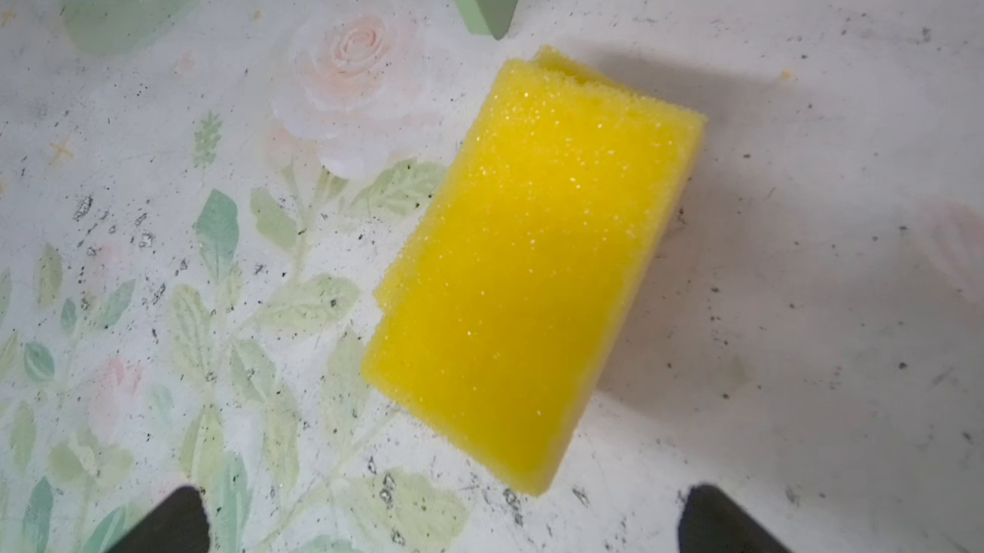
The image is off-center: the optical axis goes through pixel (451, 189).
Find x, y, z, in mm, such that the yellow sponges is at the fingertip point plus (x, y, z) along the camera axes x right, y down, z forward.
(26, -35, 61)
